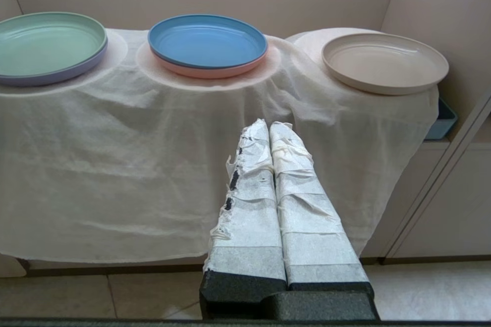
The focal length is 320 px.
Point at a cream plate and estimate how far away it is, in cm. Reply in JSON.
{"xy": [385, 62], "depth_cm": 55.5}
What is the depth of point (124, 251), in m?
0.526
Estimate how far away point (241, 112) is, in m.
0.479
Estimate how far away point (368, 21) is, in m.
0.766
